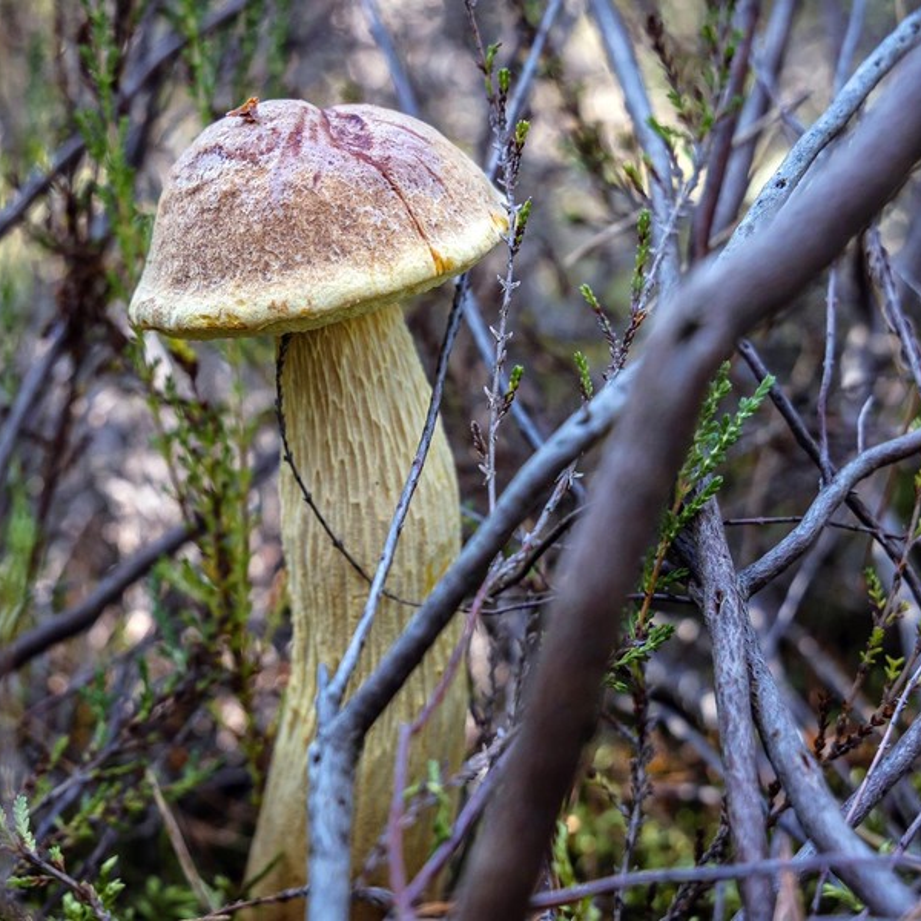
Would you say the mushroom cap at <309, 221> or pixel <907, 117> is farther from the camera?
The mushroom cap at <309, 221>
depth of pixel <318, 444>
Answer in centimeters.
About 29.8 cm
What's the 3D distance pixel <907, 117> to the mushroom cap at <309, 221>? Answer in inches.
About 4.6 in
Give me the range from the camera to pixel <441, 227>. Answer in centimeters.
About 26.0 cm
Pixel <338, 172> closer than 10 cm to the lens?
Nope
